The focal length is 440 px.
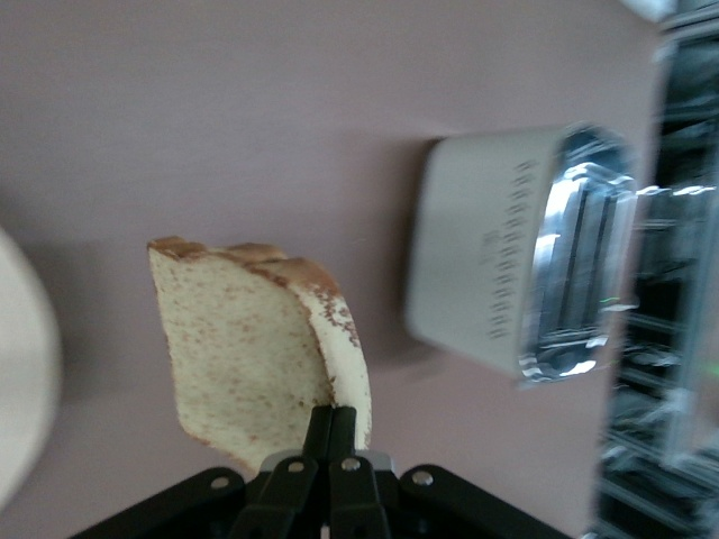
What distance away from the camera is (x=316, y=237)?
44.0 cm

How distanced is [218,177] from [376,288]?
214 mm

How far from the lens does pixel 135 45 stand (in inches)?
12.57

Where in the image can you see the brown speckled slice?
(248,338)

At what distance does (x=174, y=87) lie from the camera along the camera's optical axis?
340mm

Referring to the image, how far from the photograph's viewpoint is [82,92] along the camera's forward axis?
305 mm

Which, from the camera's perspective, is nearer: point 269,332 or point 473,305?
point 269,332

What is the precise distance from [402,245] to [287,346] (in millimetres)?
369

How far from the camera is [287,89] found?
0.396m

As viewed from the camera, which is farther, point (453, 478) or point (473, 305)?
point (473, 305)

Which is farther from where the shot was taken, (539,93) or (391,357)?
(539,93)

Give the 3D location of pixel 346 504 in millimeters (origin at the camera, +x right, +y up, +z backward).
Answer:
(-3, -51, -94)

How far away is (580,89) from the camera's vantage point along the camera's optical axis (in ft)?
2.257

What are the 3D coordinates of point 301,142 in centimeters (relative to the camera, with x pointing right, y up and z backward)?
(-5.8, 12.3, -41.3)

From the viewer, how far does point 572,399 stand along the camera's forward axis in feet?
2.808

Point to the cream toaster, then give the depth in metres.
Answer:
(494, 271), 0.415 metres

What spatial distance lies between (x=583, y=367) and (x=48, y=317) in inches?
19.14

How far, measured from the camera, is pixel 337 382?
0.150 metres

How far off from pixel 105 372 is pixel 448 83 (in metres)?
0.465
